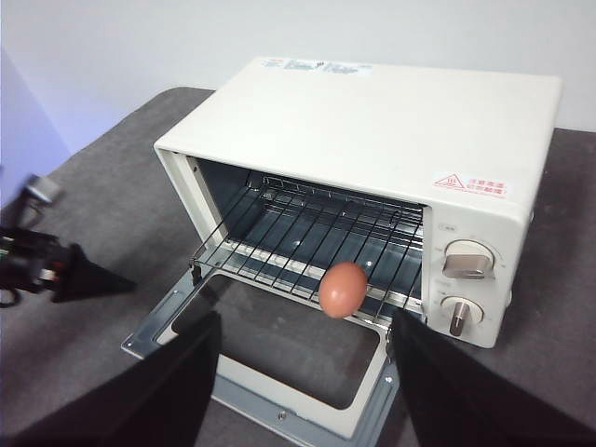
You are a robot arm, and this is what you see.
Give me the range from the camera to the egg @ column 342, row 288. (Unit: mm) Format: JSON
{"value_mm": 408}
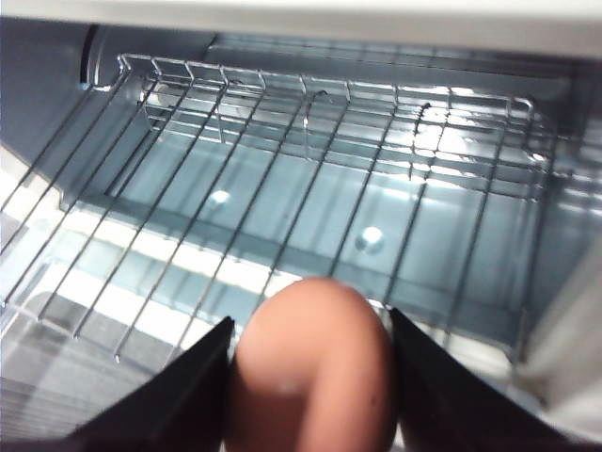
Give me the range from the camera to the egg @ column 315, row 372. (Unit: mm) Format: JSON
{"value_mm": 91}
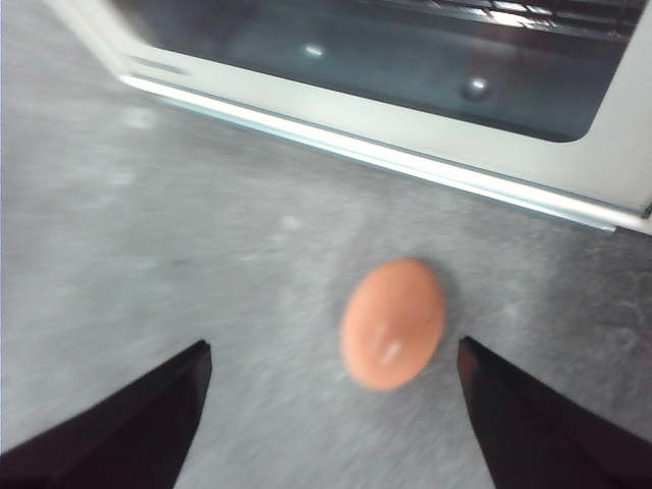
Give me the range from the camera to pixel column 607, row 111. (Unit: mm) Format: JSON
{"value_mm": 145}
